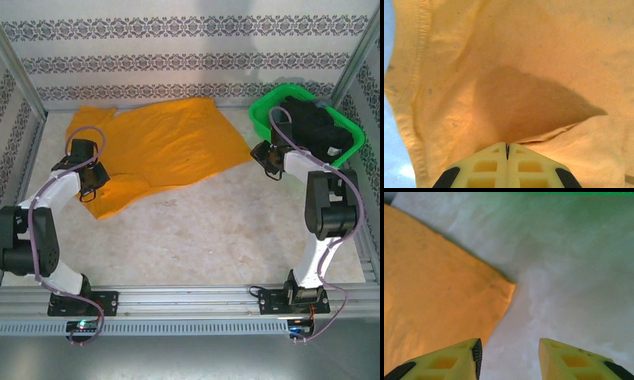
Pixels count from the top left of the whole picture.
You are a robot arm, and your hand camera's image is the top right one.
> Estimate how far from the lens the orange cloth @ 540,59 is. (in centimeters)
17.0 cm
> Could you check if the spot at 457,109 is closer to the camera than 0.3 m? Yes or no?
yes
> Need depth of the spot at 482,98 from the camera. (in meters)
0.158 m
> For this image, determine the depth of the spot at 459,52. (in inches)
6.0 in
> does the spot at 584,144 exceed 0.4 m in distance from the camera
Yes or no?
no
